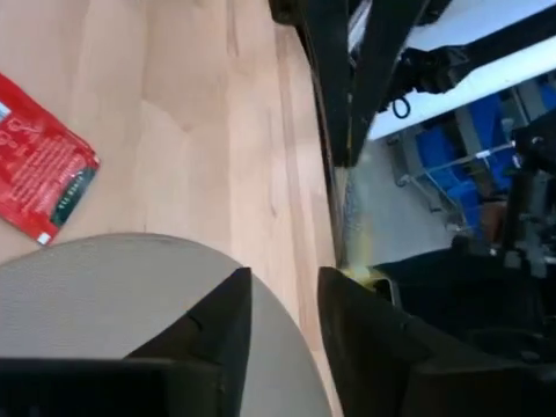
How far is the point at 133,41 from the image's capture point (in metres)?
0.27

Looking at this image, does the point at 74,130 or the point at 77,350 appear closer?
the point at 77,350

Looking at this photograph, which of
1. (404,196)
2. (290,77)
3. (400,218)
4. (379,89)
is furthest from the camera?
(404,196)

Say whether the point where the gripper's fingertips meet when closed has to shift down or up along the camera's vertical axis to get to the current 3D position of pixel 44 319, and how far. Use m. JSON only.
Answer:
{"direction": "down", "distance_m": 0.033}

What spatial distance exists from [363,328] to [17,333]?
6.54 inches

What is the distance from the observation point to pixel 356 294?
8.3 centimetres

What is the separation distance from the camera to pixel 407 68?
0.73 metres

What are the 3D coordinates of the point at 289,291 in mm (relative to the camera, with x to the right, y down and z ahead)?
(9, 78, 354)

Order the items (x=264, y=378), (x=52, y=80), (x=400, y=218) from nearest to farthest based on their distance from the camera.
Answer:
(x=52, y=80), (x=264, y=378), (x=400, y=218)

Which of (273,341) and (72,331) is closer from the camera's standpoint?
(72,331)

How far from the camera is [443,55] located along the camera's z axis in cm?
69.5

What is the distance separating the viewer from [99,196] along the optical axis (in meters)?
0.21

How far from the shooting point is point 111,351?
0.19 meters

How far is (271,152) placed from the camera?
1.304ft

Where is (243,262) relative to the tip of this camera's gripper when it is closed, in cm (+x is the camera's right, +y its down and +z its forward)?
(-3.0, 2.4, 20.0)

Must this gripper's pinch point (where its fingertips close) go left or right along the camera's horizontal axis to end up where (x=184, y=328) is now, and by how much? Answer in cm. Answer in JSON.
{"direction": "left", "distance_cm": 1.7}

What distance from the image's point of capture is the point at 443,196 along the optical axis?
159.66 inches

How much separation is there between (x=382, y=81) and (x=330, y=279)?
0.08 meters

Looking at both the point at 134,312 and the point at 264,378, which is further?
the point at 264,378

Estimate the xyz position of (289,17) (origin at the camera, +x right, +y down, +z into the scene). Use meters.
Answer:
(0.005, -0.088, 0.175)

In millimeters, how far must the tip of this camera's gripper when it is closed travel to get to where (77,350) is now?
134

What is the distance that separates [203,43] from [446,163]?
349.2cm

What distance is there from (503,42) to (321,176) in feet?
1.72

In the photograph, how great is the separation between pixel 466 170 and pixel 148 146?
376.8cm

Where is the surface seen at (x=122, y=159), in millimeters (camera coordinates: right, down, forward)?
(-101, -32, 236)

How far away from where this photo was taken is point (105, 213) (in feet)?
0.70

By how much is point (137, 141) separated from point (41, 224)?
0.09 m
